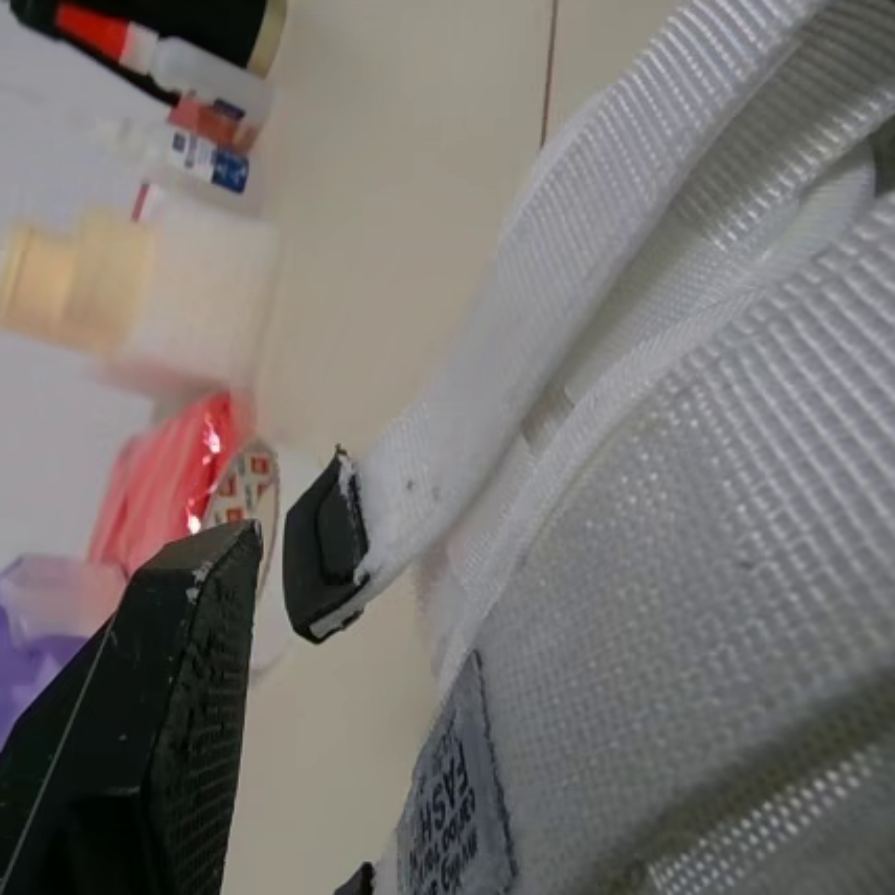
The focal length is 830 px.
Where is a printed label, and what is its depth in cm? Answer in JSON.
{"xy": [208, 162], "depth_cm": 39.4}
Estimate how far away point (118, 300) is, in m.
0.341
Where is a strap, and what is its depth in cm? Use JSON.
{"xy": [607, 180], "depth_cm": 7.8}
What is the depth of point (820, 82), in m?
0.066
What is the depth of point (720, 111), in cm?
6.9
